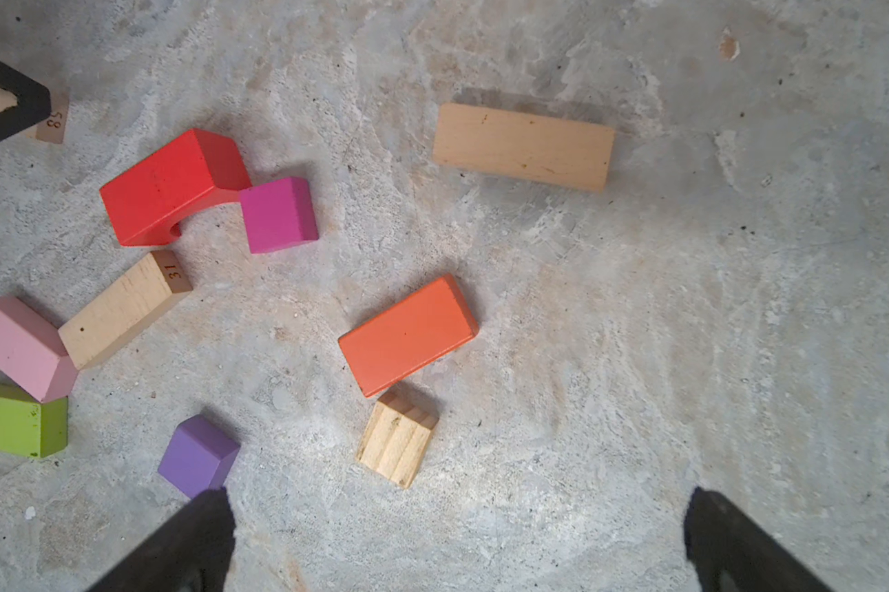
Question: How far should the jaws open to grab the tan block at column 151, row 286? Use centimetres. Format: JSON
Answer: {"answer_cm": 2.9}

Question: distance camera the small tan cube at column 399, row 432
Use centimetres. Format: JSON
Answer: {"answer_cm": 21.4}

Question: the magenta cube at column 275, row 206 broader than 2 cm
Format: JSON
Answer: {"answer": true}

Question: Can you estimate how long the tan block at column 151, row 286 is? Use centimetres. Format: JSON
Answer: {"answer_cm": 7.8}

Question: Looking at this picture, how long is the orange block at column 426, row 326? Use centimetres. Format: JSON
Answer: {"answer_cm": 6.3}

Question: How about the orange block at column 426, row 326, does it exceed 6 cm across? Format: JSON
Answer: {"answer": false}

Question: For my lab report, what is the width of the small tan cube at column 399, row 432? Use centimetres. Format: JSON
Answer: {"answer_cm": 2.9}

